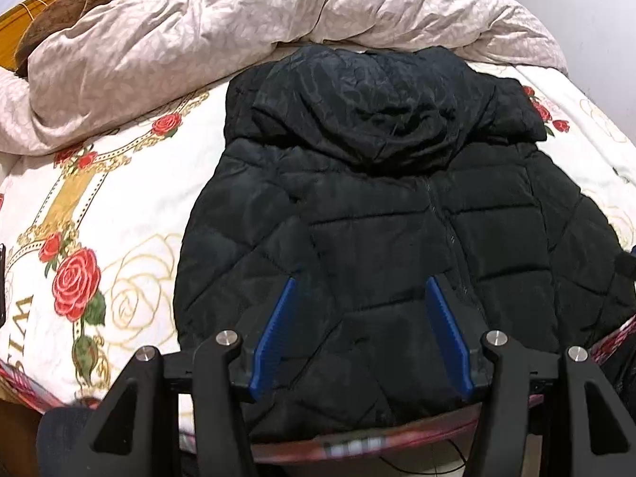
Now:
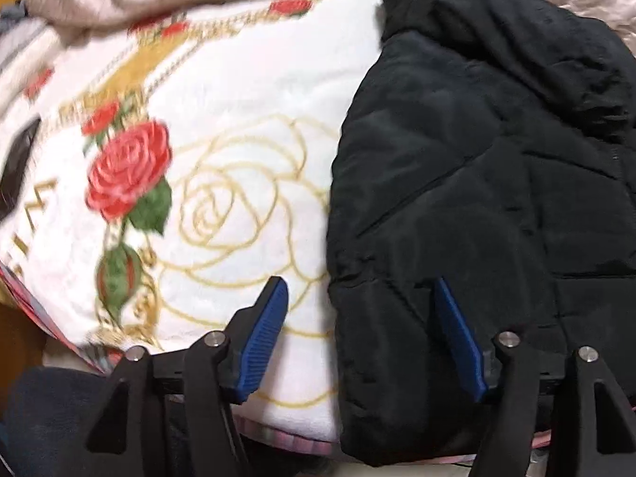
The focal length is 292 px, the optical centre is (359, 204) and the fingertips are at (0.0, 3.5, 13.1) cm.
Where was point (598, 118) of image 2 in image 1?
[406, 159]
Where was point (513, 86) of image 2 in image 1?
[319, 161]
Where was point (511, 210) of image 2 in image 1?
[291, 274]
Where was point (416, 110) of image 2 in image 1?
[222, 219]
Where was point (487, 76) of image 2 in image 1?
[295, 161]
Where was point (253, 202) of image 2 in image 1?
[148, 298]
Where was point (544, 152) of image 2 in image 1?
[334, 216]
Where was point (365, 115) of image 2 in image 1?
[193, 230]
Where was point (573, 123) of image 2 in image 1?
[380, 173]
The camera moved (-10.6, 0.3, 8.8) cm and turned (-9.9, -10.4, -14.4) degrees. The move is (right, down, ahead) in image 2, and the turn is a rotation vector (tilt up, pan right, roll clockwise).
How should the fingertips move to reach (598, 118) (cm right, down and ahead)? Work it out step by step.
Match in image 1: (406, 159)
Lens distortion: too large to triangulate
Depth by eye ≈ 19.9 cm
Right of the camera ≈ 22.8 cm
Down from the camera ≈ -8.2 cm
Offset = (right, down, depth) − fingertips = (22.8, -8.2, 19.9) − (0.0, 3.5, 13.1) = (22.8, -11.7, 6.8) cm
Would closing now pinch that exact spot? no
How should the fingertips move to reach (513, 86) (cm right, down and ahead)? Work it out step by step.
Match in image 1: (319, 161)
Lens distortion: too large to triangulate
Depth by eye ≈ 21.9 cm
Right of the camera ≈ 13.7 cm
Down from the camera ≈ -10.6 cm
Offset = (right, down, depth) − fingertips = (13.7, -10.6, 21.9) − (0.0, 3.5, 13.1) = (13.7, -14.1, 8.8) cm
Would closing now pinch that exact spot? no
